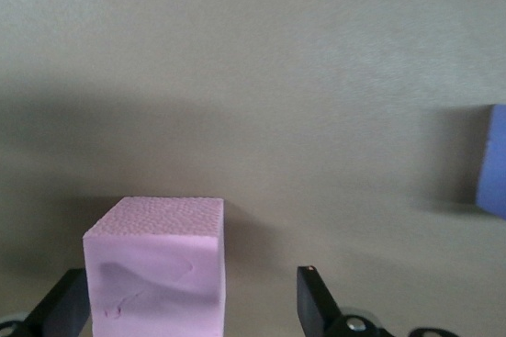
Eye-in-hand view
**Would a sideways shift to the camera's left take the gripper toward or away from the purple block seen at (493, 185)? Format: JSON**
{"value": "away from"}

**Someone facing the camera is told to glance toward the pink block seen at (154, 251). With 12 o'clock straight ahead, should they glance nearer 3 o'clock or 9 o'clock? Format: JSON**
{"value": "3 o'clock"}

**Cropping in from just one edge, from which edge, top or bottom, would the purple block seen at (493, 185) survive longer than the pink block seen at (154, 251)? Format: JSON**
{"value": "bottom"}

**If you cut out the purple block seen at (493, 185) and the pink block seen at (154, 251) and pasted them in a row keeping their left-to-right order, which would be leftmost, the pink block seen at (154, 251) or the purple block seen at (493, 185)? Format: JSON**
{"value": "the pink block"}

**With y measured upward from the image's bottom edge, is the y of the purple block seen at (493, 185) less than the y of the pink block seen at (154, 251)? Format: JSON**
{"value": "no"}

